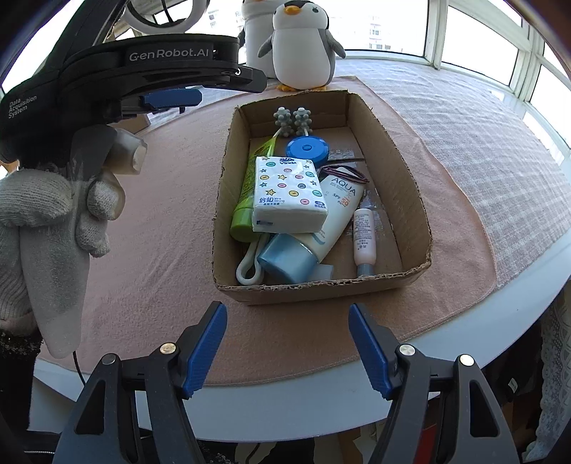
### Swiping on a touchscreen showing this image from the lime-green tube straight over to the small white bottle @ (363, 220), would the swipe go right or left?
Right

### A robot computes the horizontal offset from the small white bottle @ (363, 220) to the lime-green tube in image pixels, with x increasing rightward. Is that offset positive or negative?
Negative

